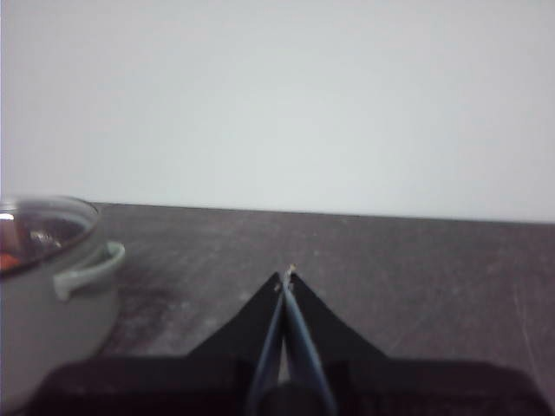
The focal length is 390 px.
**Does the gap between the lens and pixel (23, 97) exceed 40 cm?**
Yes.

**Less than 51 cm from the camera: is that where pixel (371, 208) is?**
No.

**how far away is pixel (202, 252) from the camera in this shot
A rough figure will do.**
65 cm.

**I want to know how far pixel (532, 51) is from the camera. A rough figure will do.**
65 cm.

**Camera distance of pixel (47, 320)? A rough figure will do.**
33 cm.

